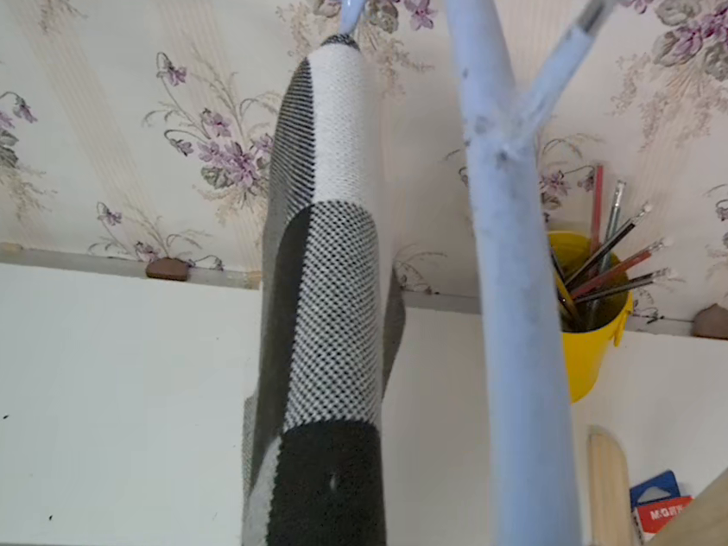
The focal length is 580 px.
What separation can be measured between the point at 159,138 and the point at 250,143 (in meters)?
0.071

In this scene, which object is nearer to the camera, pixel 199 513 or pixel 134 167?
pixel 199 513

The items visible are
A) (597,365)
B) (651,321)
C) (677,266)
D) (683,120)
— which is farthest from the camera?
(651,321)

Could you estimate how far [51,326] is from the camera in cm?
58.8

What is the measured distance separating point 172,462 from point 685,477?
1.323 ft

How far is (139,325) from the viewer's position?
0.578 metres

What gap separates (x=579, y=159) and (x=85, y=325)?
437mm

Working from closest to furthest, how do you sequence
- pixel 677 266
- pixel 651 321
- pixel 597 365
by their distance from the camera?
pixel 597 365
pixel 677 266
pixel 651 321

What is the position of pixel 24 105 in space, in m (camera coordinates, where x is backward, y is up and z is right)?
(-0.534, 0.121, -0.244)

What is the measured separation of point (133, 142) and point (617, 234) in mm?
391

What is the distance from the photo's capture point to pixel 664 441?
45.2cm

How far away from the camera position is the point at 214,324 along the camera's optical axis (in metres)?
0.571

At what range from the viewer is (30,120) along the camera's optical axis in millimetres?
543

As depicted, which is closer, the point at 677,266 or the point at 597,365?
the point at 597,365

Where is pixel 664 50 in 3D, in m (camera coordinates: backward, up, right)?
(-0.345, 0.139, 0.198)

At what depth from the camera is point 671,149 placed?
0.398 meters

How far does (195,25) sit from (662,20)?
1.026 ft

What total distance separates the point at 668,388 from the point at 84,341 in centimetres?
50.3

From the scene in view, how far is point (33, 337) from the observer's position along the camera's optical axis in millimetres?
584

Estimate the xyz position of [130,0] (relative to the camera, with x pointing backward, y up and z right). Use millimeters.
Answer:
(-436, 168, -143)

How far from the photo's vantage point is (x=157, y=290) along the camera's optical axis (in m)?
0.597

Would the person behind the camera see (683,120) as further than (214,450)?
No

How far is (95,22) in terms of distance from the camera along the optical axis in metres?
0.457
